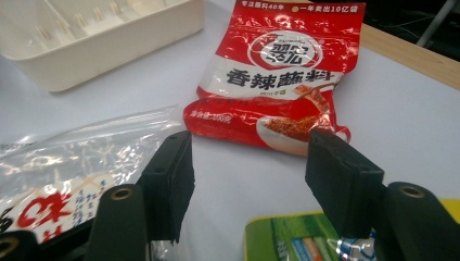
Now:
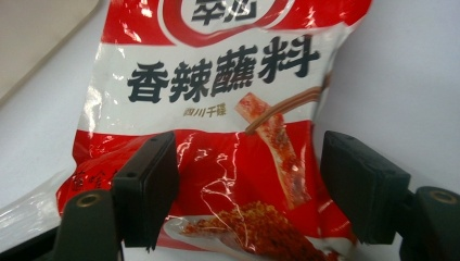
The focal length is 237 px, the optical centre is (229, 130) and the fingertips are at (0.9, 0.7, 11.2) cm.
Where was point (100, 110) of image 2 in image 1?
[210, 82]
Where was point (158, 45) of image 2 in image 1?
[246, 64]
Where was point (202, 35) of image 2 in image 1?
[271, 65]
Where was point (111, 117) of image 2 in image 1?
[215, 86]
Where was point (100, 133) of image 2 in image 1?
[208, 91]
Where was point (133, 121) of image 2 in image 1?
[229, 91]
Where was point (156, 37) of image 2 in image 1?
[245, 60]
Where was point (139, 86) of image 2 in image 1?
[233, 77]
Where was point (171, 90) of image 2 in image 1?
[251, 83]
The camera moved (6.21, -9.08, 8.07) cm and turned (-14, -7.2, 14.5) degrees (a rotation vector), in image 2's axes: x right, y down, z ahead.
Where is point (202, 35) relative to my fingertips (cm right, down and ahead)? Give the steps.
Same point in image 1: (271, 65)
Lens distortion: small
Without the rotation = (271, 65) rotated by (14, 7.2, -14.5) degrees = (281, -20)
Shift in x = 281 - 202 = 79 px
Pixels from centre = 281 - 229 = 52 px
Depth = (focal length * move right - pixels from centre * move ahead) / shift = (237 * 6.21 - 52 * 8.07) / 79 = (1471.77 - 419.64) / 79 = 1052.13 / 79 = 13.3 cm
Right of the camera = (x - centre x) * depth / focal length = (202 - 229) * 13.3 / 237 = -1.5 cm
Down from the camera = (y - centre y) * depth / focal length = (35 - 130) * 13.3 / 237 = -5.3 cm
Offset = (right, down, depth) - fingertips = (-1.5, -5.3, 13.3) - (0.9, 0.7, 11.2) = (-2.4, -6.0, 2.1) cm
Between the fingers? no
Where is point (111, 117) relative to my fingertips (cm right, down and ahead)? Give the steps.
Same point in image 1: (215, 86)
Lens distortion: small
Without the rotation = (215, 86) rotated by (14, 7.2, -14.5) degrees = (226, 24)
Shift in x = 226 - 111 = 115 px
Pixels from centre = 226 - 229 = -3 px
Depth = (focal length * move right - pixels from centre * move ahead) / shift = (237 * 6.21 - (-3) * 8.07) / 115 = (1471.77 - (-24.21)) / 115 = 1495.98 / 115 = 13.0 cm
Right of the camera = (x - centre x) * depth / focal length = (111 - 229) * 13.0 / 237 = -6.5 cm
Down from the camera = (y - centre y) * depth / focal length = (117 - 130) * 13.0 / 237 = -0.7 cm
Offset = (right, down, depth) - fingertips = (-6.5, -0.7, 13.0) - (0.9, 0.7, 11.2) = (-7.4, -1.4, 1.8) cm
Between the fingers? no
